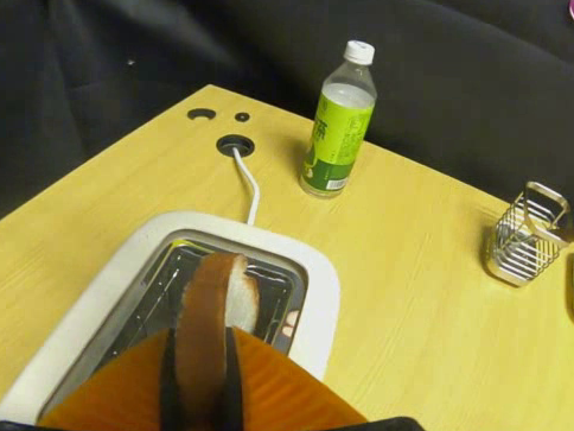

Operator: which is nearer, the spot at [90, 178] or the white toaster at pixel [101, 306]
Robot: The white toaster at pixel [101, 306], by the look of it.
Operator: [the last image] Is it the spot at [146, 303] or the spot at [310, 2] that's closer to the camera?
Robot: It looks like the spot at [146, 303] is nearer.
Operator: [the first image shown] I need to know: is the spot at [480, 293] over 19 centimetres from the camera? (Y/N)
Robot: Y
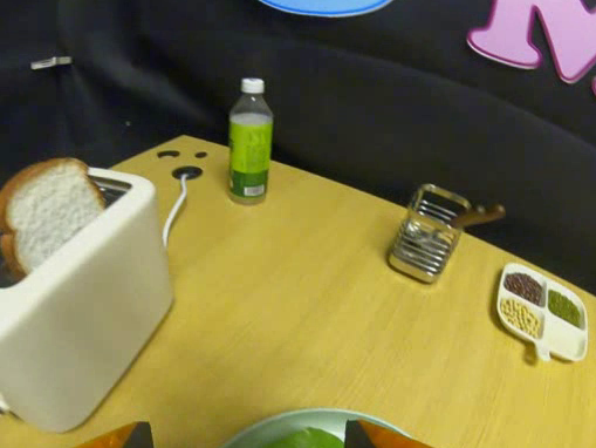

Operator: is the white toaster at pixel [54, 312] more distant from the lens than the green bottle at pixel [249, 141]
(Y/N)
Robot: N
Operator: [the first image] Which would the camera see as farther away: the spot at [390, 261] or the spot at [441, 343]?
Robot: That would be the spot at [390, 261].
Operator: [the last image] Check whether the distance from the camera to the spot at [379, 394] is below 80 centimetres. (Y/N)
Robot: Y
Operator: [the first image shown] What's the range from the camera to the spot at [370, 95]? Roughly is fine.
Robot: Somewhere near 40 centimetres.
